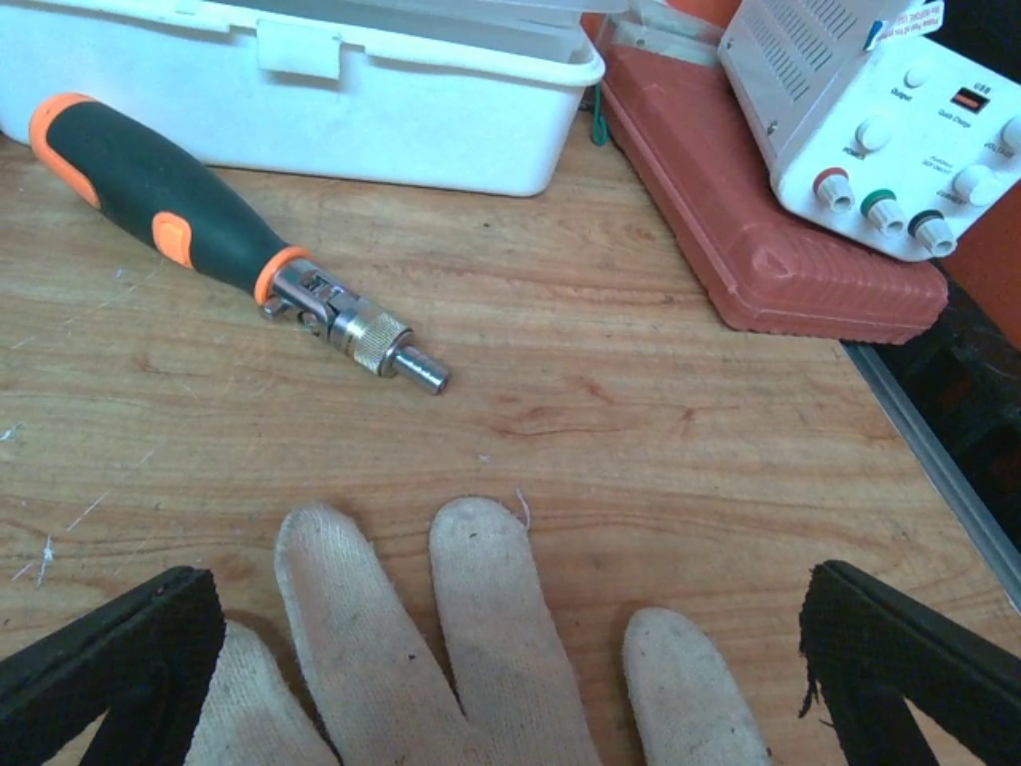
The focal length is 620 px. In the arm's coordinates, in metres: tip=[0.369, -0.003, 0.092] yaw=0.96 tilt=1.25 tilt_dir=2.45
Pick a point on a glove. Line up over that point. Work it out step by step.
Glove: at (388, 706)
Spot straight below the gripper: (442, 725)
Gap right in the picture ≈ -0.013 m
Gap up in the picture ≈ 0.003 m
Picture right, in the arm's axes = (cos(yaw), sin(yaw)) = (cos(0.96), sin(0.96)) = (0.574, 0.819)
Picture up, in the arm's axes = (-sin(yaw), cos(yaw)) = (-0.819, 0.574)
Move = gap right × picture right + gap up × picture up = -0.013 × (0.574, 0.819) + 0.003 × (-0.819, 0.574) = (-0.010, -0.009) m
New position = tip + move = (0.369, -0.003) + (-0.010, -0.009) = (0.359, -0.012) m
Distance to move = √((-0.010)² + (-0.009)²) = 0.013 m
Lined up to begin with (within 0.02 m)? 0.013 < 0.02, so yes
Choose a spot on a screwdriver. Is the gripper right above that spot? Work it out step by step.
Screwdriver: at (125, 168)
Spot straight below the gripper: (442, 725)
Gap right in the picture ≈ -0.133 m
Gap up in the picture ≈ 0.163 m
Picture right, in the arm's axes = (cos(yaw), sin(yaw)) = (cos(0.96), sin(0.96)) = (0.574, 0.819)
Picture up, in the arm's axes = (-sin(yaw), cos(yaw)) = (-0.819, 0.574)
Move = gap right × picture right + gap up × picture up = -0.133 × (0.574, 0.819) + 0.163 × (-0.819, 0.574) = (-0.210, -0.015) m
New position = tip + move = (0.369, -0.003) + (-0.210, -0.015) = (0.159, -0.018) m
Distance to move = √((-0.210)² + (-0.015)²) = 0.211 m
Lined up (within 0.02 m)? 0.211 ≥ 0.02, so no
